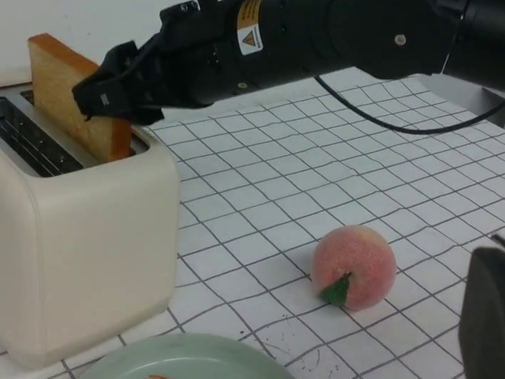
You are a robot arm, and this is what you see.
Query: Check whether the width of the peach at pixel x=353, y=263 is under 50 mm.
1. No 2. Yes
Result: 1
Query: When you look at this picture and think about how far things are from the camera, which would you say is nearer, the bread at pixel x=61, y=67 or the peach at pixel x=353, y=263?
1. the peach 2. the bread
Result: 2
Query: distance from camera to the plate at pixel x=175, y=356?
1. 694 mm 2. 492 mm
Result: 2
